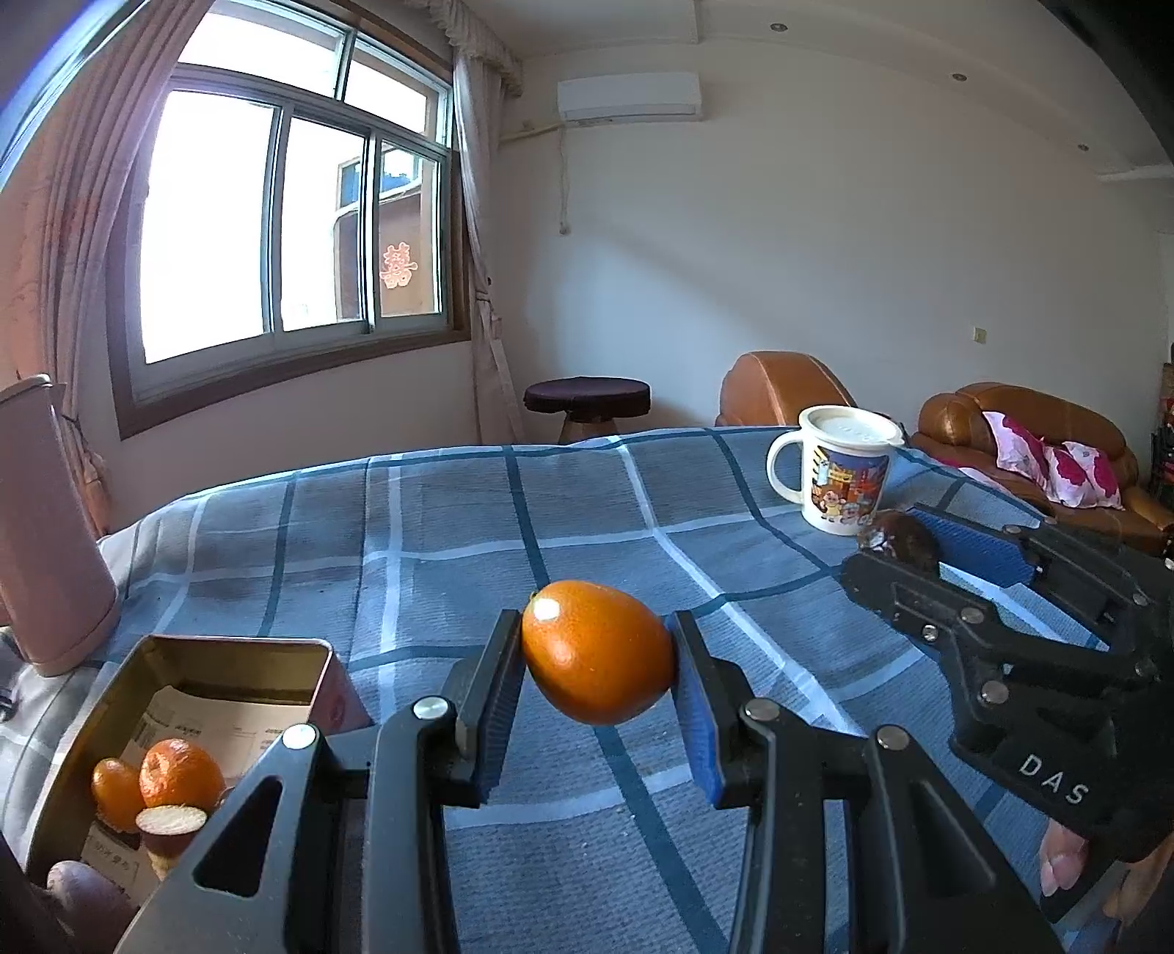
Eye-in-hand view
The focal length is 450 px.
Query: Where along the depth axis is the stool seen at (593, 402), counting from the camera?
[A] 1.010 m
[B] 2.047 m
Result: B
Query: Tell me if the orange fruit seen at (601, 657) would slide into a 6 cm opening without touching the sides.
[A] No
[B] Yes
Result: B
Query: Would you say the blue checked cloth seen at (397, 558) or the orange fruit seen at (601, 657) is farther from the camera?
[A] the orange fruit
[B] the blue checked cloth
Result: B
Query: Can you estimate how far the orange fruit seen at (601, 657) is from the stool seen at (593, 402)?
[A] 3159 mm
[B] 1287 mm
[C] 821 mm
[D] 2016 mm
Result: D
